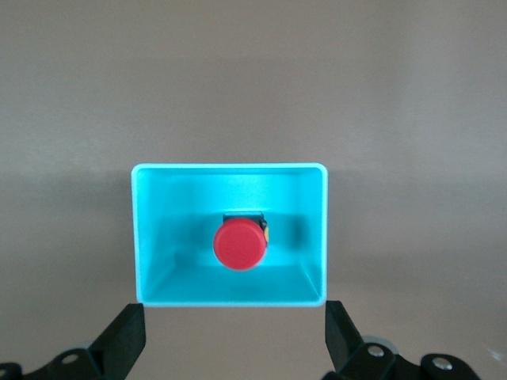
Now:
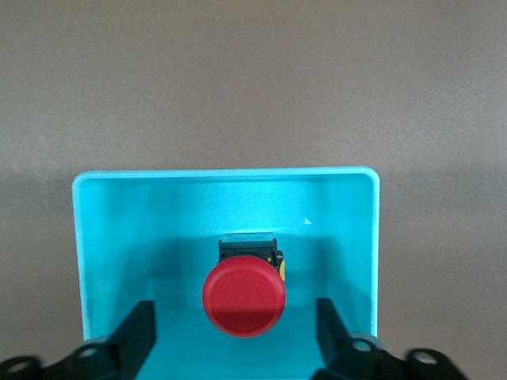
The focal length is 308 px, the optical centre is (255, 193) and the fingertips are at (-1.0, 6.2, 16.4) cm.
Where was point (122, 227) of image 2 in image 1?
[158, 203]
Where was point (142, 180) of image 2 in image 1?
[169, 172]
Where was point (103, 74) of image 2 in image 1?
[141, 95]
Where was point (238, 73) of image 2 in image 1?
[239, 96]
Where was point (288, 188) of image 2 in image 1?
[272, 179]
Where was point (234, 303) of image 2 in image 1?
[234, 248]
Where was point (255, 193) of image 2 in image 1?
[249, 183]
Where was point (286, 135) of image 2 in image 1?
[272, 141]
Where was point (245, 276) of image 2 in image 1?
[240, 231]
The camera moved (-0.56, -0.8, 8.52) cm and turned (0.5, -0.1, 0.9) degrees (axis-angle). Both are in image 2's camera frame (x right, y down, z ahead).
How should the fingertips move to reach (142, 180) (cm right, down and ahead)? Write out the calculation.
Match in image 1: (169, 172)
Lens distortion: small
With the camera's turn undone = (169, 172) rotated by (-0.5, 0.1, -0.9) degrees = (169, 176)
Disparity in x = 169 - 142 = 27 px
Pixels from centre = 169 - 255 = -86 px
Depth = (focal length · move right - pixels from centre · move ahead) / disparity = (308 · (-0.56) - (-86) · 8.52) / 27 = (-172.48 - (-732.72)) / 27 = 560.24 / 27 = 20.7 cm
Right of the camera = (x - centre x) · depth / focal length = (142 - 255) · 20.7 / 308 = -7.6 cm
Down from the camera = (y - centre y) · depth / focal length = (180 - 193) · 20.7 / 308 = -0.9 cm
Offset = (right, down, depth) - fingertips = (-7.6, -0.9, 20.7) - (-1.0, 6.2, 16.4) = (-6.6, -7.1, 4.3) cm
Between the fingers? no
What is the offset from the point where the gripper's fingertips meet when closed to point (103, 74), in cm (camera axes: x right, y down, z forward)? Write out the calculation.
Match in image 1: (141, 95)
Lens distortion: small
With the camera's turn undone = (141, 95) rotated by (-0.5, 0.1, -0.9) degrees = (140, 100)
Disparity in x = 140 - 103 = 37 px
Pixels from centre = 140 - 255 = -115 px
Depth = (focal length · move right - pixels from centre · move ahead) / disparity = (308 · (-0.56) - (-115) · 8.52) / 37 = (-172.48 - (-979.8)) / 37 = 807.32 / 37 = 21.8 cm
Right of the camera ≈ -10.9 cm
Down from the camera ≈ -8.6 cm
Offset = (right, down, depth) - fingertips = (-10.9, -8.6, 21.8) - (-1.0, 6.2, 16.4) = (-9.9, -14.8, 5.4) cm
Between the fingers? no
